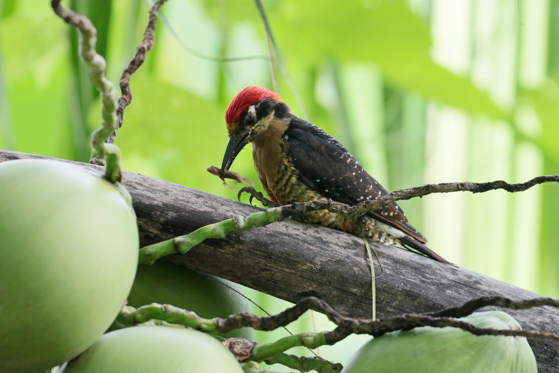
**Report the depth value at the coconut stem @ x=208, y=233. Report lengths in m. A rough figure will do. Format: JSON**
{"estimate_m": 0.54}

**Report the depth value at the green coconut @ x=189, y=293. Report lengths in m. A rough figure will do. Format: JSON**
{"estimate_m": 0.58}

